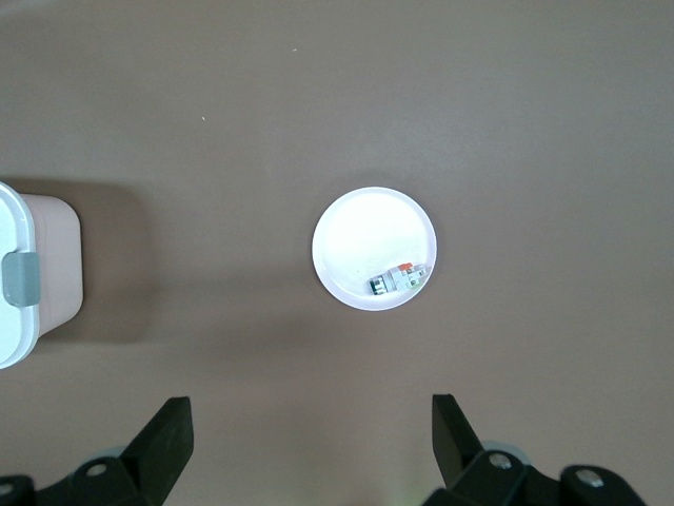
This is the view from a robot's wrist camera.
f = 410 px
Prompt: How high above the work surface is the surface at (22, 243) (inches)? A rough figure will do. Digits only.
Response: 6

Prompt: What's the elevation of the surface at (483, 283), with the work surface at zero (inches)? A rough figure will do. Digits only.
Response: 0

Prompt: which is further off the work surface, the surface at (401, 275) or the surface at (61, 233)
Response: surface at (61, 233)

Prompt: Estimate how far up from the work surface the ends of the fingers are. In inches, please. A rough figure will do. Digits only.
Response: 18

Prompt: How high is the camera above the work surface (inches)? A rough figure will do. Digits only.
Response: 24

